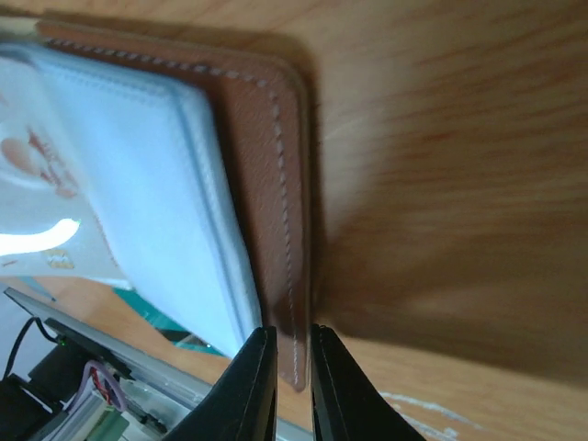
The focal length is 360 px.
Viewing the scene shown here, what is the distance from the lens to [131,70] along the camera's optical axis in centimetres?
6.3

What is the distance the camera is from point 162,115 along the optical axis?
6.1 cm

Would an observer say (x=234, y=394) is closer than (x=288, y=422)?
Yes

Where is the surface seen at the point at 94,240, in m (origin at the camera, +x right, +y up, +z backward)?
(-0.068, -0.008, -0.124)

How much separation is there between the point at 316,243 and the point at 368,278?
13mm

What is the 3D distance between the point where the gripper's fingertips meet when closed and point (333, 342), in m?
0.017

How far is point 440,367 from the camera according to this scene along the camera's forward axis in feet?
0.277

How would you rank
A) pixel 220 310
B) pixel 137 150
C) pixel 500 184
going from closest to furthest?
1. pixel 500 184
2. pixel 137 150
3. pixel 220 310

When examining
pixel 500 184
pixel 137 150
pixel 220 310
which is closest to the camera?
pixel 500 184

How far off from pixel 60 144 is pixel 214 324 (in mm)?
66

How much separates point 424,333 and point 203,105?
65 mm

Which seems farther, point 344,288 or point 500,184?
point 344,288

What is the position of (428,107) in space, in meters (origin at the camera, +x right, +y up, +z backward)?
(0.017, 0.014, -0.045)

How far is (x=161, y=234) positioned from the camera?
0.091 m

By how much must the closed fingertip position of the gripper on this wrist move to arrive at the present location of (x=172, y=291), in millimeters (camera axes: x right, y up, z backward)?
(-39, 10, -20)

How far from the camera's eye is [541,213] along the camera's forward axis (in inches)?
1.82

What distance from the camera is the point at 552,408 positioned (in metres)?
0.073

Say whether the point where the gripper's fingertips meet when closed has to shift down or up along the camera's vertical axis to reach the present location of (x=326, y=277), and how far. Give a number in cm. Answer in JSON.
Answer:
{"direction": "up", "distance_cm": 2.0}

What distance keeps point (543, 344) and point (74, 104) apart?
101 millimetres

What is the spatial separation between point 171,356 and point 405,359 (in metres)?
0.209

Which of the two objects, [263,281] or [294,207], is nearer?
[294,207]

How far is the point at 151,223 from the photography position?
9.1 cm

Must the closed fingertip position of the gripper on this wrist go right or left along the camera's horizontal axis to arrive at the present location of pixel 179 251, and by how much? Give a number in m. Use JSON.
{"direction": "left", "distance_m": 0.029}

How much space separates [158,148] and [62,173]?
2.15 inches

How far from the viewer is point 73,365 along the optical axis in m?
0.464

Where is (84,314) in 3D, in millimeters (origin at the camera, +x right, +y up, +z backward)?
(-199, -93, -344)

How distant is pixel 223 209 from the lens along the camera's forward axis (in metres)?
0.071
